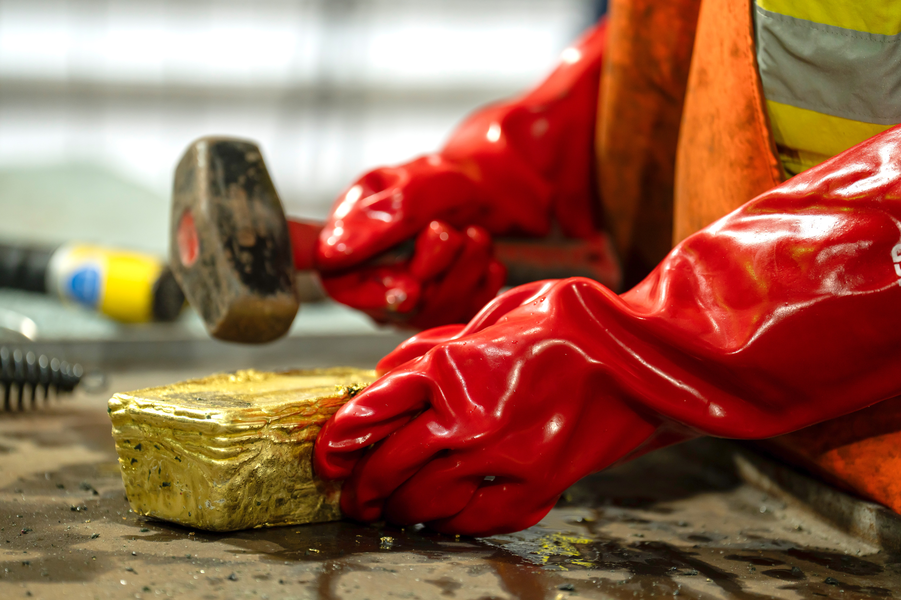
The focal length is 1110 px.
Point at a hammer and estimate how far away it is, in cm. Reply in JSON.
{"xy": [270, 245], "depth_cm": 61.9}
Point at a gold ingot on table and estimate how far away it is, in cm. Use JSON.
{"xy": [231, 448], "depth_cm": 48.5}
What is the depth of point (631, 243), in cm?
82.0
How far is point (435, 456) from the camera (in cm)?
50.0
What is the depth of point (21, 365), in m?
0.71
